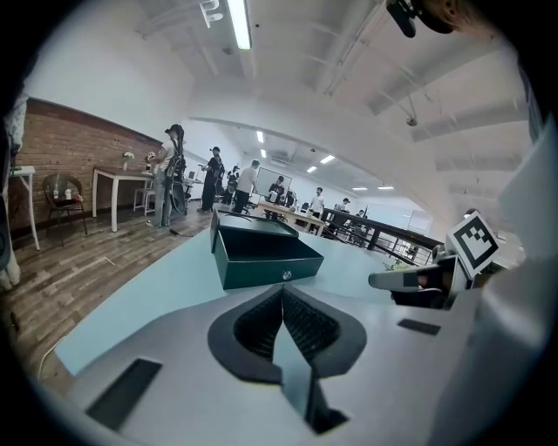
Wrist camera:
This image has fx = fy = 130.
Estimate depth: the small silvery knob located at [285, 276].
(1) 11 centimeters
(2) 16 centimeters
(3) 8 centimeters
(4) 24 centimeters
(4) 24 centimeters
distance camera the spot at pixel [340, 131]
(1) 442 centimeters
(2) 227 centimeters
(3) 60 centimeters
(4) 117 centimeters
(2) 227 centimeters
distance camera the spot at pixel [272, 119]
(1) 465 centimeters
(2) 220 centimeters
(2) 220 centimeters
